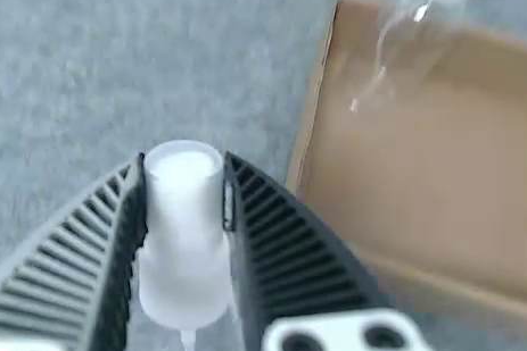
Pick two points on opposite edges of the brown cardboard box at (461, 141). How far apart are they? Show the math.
Real span ≈ 15.8 cm
Opposite edges: (419, 308), (490, 33)
Span in pixels = sqrt((490 - 419)^2 + (308 - 33)^2) = 284 px
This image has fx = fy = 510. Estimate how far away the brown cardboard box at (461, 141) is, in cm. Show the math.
Depth = focal length * real span / span in pixels = 510 * 15.8 / 284 = 28.4 cm
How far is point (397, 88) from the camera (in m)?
0.31
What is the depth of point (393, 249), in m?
0.28
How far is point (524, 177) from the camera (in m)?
0.30
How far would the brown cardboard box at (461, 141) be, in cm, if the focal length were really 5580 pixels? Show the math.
Depth = focal length * real span / span in pixels = 5580 * 15.8 / 284 = 310.4 cm
